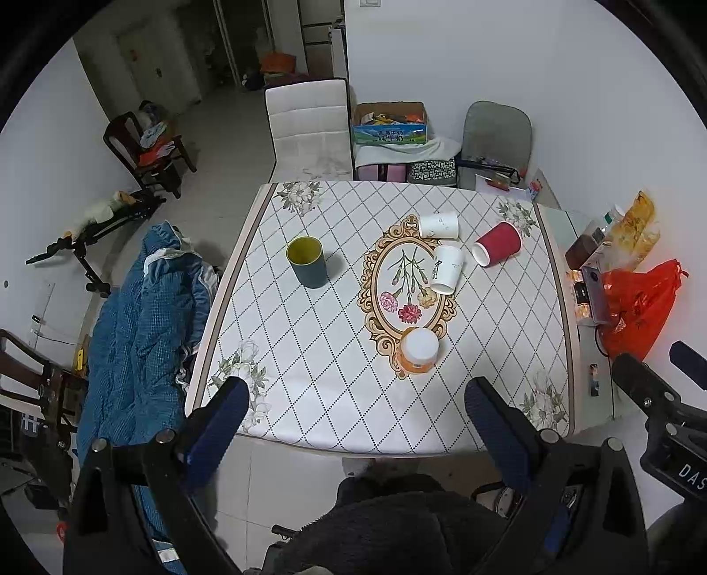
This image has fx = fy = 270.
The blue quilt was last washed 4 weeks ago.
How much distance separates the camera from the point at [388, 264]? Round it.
~0.64 metres

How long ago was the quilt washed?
The quilt was last washed 4 weeks ago.

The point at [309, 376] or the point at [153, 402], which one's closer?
the point at [309, 376]

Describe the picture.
A table with a patterned floral cover holds several cups and a white-lidded container, with chairs, a blue quilt and bags around it and dark gripper arms in the foreground.

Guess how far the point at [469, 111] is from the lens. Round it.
~1.07 metres

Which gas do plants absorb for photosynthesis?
Carbon dioxide

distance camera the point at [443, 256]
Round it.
~0.57 metres

